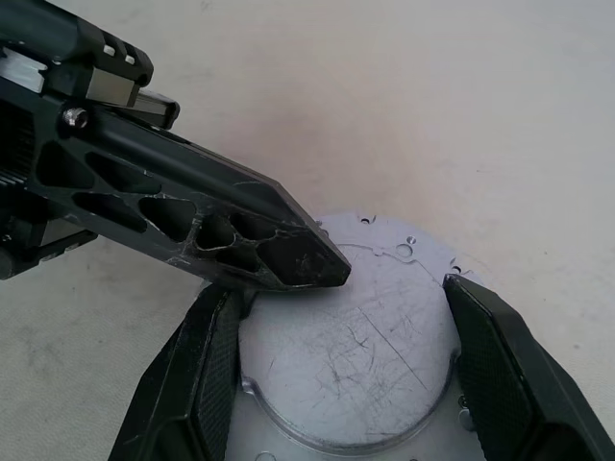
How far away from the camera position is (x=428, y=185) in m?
0.161

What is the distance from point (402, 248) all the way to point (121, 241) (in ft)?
0.238

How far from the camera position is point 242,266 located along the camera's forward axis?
0.305ft

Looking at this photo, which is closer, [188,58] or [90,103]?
[90,103]

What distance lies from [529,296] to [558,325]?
0.48 inches

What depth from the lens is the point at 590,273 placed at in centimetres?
13.8

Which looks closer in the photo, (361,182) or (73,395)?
(73,395)

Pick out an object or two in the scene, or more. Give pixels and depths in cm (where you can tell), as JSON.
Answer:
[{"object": "scratched flat lid", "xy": [346, 361], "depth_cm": 8.9}, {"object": "pale table", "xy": [432, 106]}, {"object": "motor housing", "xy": [360, 336], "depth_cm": 9.2}]

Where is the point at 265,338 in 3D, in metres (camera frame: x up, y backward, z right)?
(-0.026, -0.092, -0.009)

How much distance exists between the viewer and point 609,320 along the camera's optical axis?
0.418 ft

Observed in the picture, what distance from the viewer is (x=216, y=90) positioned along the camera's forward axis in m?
0.196

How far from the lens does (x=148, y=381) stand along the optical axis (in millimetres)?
66

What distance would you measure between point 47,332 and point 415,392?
0.115 m

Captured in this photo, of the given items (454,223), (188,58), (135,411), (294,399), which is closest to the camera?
(135,411)

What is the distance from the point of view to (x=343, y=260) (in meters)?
0.093

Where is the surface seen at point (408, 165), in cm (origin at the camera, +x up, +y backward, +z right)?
(2.9, -16.8, 4.7)

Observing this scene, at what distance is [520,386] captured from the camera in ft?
0.217

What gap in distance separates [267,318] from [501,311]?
0.054m
